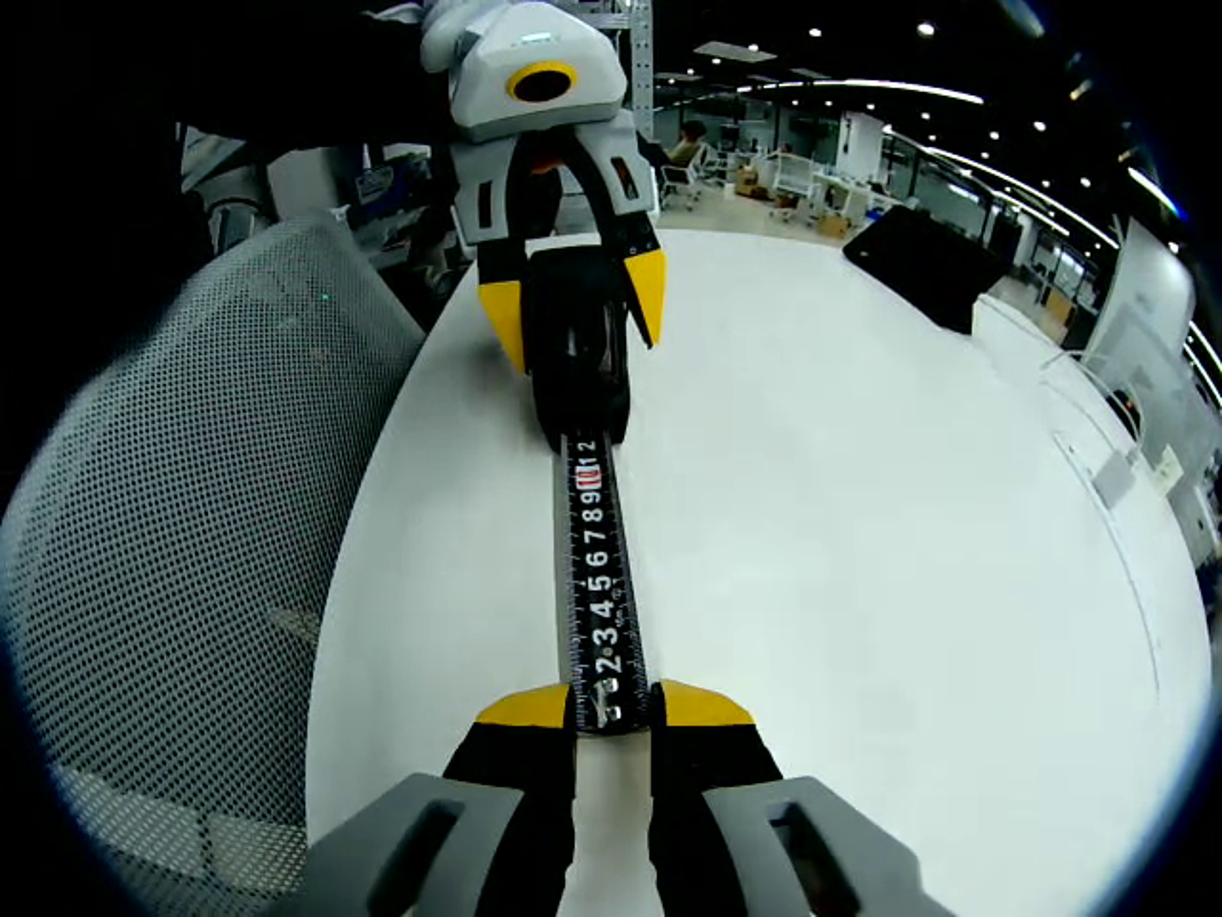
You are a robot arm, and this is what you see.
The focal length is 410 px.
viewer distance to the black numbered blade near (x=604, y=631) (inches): 5.0
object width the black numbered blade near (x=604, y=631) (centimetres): 2.1
